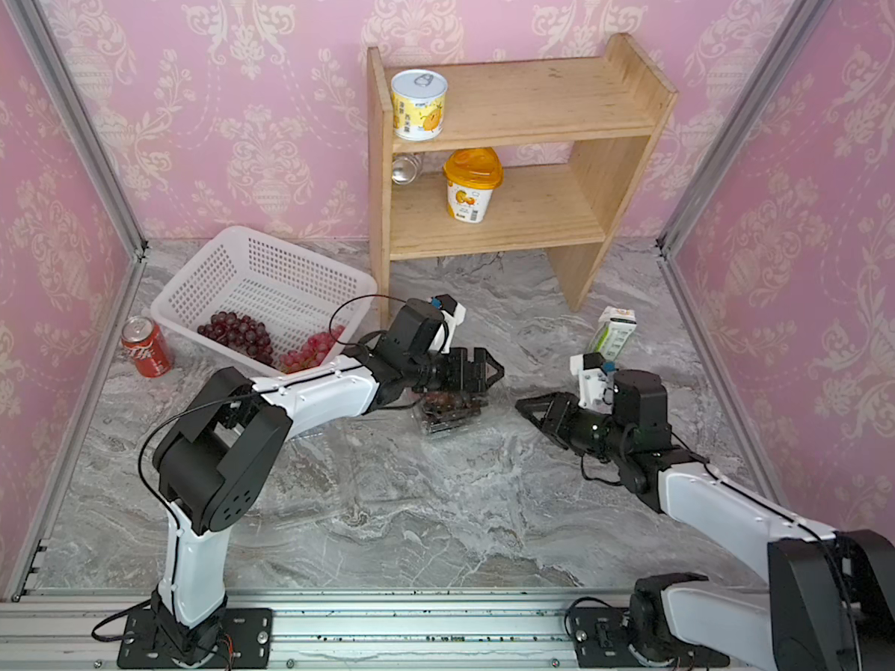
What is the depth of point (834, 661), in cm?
40.8
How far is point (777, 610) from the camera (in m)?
0.450
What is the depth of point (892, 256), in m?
0.742
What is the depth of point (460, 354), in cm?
80.3
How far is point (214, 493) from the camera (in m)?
0.497
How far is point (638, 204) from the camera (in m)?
1.188
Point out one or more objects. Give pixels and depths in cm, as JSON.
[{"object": "small glass jar on shelf", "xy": [406, 166], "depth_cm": 96.4}, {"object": "aluminium rail frame", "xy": [502, 654], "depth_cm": 74.4}, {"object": "wooden two-tier shelf", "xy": [539, 158], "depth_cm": 109.5}, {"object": "orange lid white cup", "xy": [472, 175], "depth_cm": 89.5}, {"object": "yellow white can on shelf", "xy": [418, 109], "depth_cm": 72.2}]
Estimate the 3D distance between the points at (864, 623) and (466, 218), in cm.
68.6
